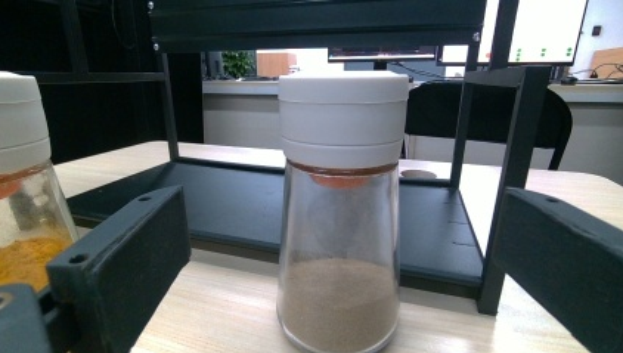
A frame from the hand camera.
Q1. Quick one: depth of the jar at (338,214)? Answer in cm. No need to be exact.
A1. about 14 centimeters

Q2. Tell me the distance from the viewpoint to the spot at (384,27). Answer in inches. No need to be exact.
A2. about 14 inches

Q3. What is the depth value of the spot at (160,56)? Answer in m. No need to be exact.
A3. about 0.50 meters

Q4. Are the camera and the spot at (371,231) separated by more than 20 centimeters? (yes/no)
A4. no

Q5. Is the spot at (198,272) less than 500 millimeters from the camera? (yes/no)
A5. yes

